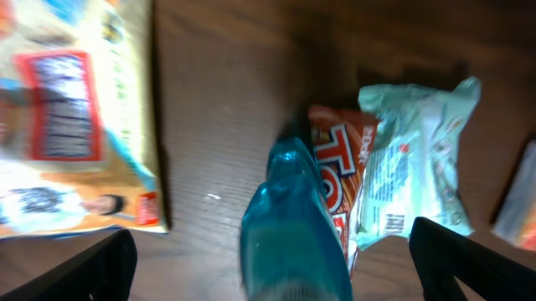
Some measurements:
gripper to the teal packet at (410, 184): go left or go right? right
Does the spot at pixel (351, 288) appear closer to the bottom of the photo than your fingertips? yes
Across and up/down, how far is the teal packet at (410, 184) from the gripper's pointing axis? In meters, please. right: 0.095, down: 0.024
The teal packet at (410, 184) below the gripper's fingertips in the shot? no
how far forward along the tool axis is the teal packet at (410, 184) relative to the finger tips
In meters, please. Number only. 0.081
